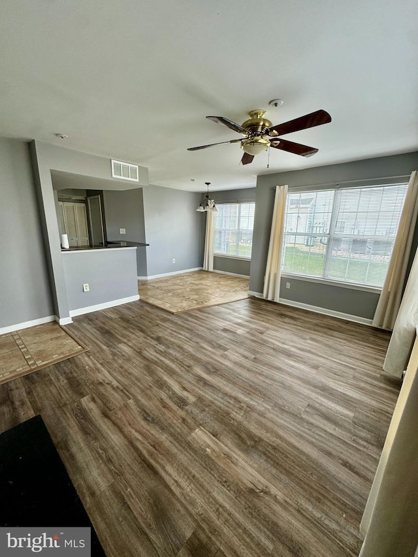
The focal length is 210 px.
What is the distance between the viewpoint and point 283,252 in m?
4.25

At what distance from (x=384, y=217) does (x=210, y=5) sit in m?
3.36

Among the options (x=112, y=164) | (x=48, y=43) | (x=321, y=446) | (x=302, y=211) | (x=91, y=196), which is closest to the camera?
(x=48, y=43)

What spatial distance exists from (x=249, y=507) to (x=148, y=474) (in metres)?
0.60

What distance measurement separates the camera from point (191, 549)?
0.99 m

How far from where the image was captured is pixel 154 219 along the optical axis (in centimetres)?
566

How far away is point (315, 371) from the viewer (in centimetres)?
231

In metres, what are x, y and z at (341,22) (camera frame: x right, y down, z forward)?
(0.66, -1.27, 1.06)

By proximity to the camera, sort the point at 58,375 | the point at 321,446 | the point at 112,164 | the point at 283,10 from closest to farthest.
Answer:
the point at 283,10, the point at 321,446, the point at 58,375, the point at 112,164

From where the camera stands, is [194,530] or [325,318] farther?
[325,318]

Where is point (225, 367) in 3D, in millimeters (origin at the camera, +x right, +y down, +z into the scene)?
(174, 966, 2334)

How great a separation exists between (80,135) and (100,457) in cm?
312

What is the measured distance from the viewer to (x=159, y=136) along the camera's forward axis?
2.47m

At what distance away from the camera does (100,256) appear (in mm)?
3676

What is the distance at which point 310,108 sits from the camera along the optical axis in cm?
184

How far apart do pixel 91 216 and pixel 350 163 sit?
6.14 metres

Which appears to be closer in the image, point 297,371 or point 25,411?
point 25,411

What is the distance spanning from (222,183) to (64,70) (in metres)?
4.16

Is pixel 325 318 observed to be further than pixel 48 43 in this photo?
Yes

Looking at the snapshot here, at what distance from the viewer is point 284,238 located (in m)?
4.19

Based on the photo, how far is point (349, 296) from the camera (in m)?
3.56

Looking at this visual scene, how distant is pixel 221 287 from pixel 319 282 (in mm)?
2277

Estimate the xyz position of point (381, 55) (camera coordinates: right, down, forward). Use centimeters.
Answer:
(101, -131, 126)
